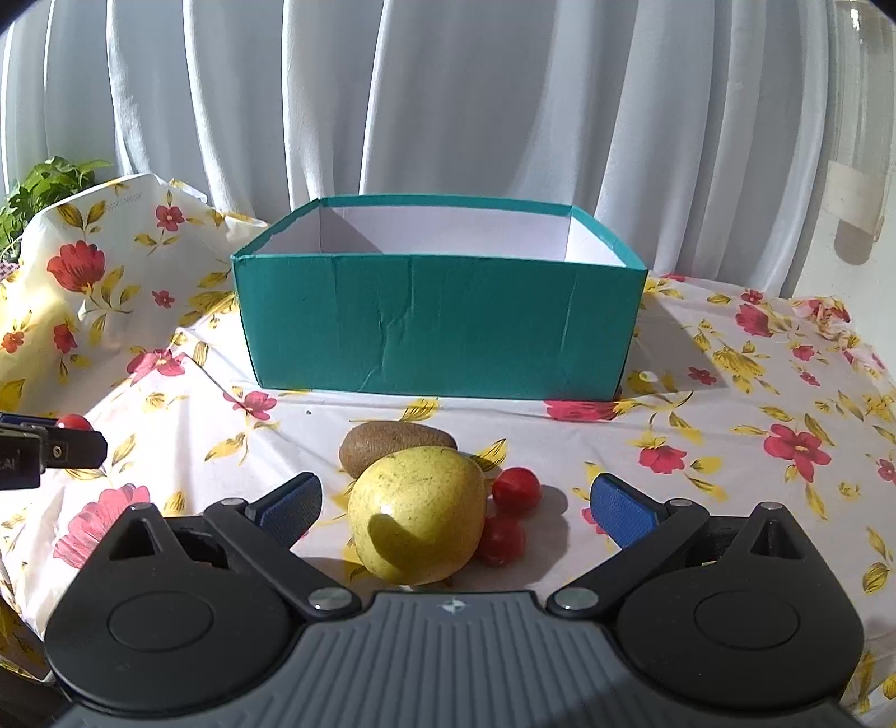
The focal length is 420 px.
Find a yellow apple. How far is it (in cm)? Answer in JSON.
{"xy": [418, 518], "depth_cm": 16.1}
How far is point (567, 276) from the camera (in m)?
0.253
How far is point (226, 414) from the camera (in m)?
0.275
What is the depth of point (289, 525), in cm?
10.3
